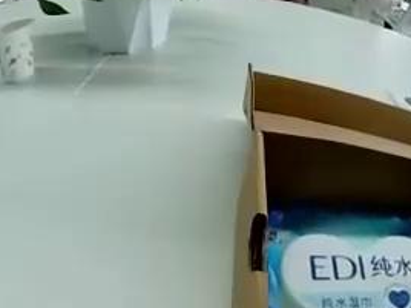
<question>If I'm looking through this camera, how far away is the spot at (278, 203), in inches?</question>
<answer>8.4</answer>
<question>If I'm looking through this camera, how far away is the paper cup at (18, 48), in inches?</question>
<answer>15.5</answer>
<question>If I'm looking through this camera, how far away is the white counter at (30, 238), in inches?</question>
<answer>8.8</answer>
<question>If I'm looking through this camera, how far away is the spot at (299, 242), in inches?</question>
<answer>7.7</answer>
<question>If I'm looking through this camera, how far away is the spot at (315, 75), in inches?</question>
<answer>18.7</answer>
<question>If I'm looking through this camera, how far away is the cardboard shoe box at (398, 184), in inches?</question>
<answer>7.4</answer>
